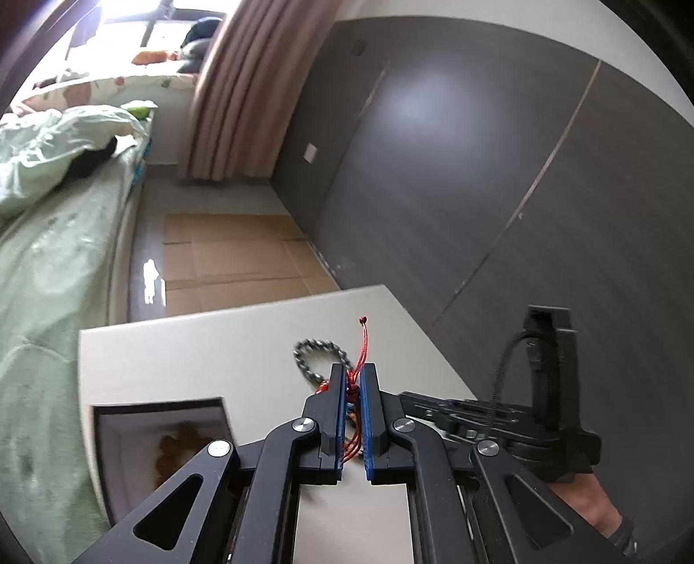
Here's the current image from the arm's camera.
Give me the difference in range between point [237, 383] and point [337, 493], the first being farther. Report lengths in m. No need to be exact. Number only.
0.05
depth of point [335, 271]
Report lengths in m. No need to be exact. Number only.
1.16
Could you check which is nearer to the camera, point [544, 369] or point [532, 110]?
point [544, 369]
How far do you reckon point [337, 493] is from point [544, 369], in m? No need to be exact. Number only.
0.19
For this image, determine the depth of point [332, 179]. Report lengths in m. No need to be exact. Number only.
1.13
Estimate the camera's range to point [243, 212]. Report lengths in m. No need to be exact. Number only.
1.30
